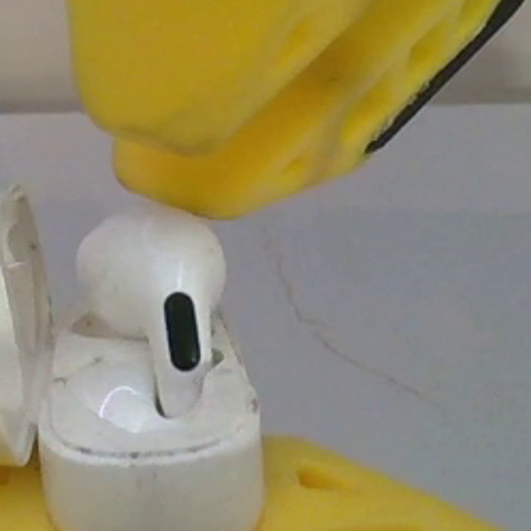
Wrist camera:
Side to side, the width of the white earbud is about 0.5 inches.
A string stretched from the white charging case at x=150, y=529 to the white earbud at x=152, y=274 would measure 0.8 inches.
